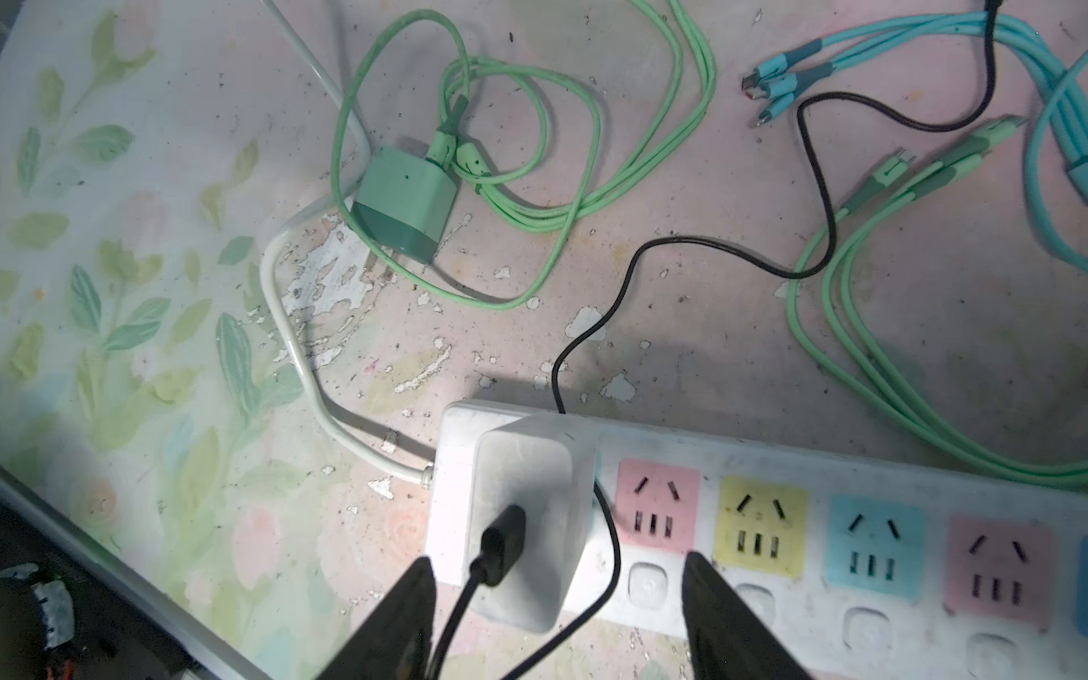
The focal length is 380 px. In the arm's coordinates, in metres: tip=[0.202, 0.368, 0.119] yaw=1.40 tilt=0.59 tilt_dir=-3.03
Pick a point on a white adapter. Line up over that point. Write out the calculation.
White adapter: pixel (534, 466)
Going straight down, the gripper lands at: (560, 547)
Error right in the picture ≈ -0.008 m
Error up in the picture ≈ 0.022 m
Picture right, in the arm's axes = (cos(yaw), sin(yaw)) = (cos(1.40), sin(1.40)) = (0.170, 0.985)
Picture up, in the arm's axes = (-sin(yaw), cos(yaw)) = (-0.985, 0.170)
Move = error right × picture right + error up × picture up = -0.008 × (0.170, 0.985) + 0.022 × (-0.985, 0.170) = (-0.023, -0.004) m
Target = tip + move = (0.202, 0.368) + (-0.023, -0.004) = (0.179, 0.364) m
Length of the move = √((-0.023)² + (-0.004)²) = 0.023 m
Lined up already (within 0.02 m)? 0.023 ≥ 0.02, so no
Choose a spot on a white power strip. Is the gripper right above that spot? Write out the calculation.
White power strip: pixel (908, 572)
Going straight down, the gripper lands at: (560, 547)
Error right in the picture ≈ 0.126 m
Error up in the picture ≈ -0.023 m
Picture right, in the arm's axes = (cos(yaw), sin(yaw)) = (cos(1.40), sin(1.40)) = (0.170, 0.985)
Picture up, in the arm's axes = (-sin(yaw), cos(yaw)) = (-0.985, 0.170)
Move = error right × picture right + error up × picture up = 0.126 × (0.170, 0.985) + (-0.023) × (-0.985, 0.170) = (0.044, 0.120) m
Target = tip + move = (0.202, 0.368) + (0.044, 0.120) = (0.246, 0.488) m
Length of the move = √(0.044² + 0.120²) = 0.128 m
Lined up (within 0.02 m)? 0.128 ≥ 0.02, so no
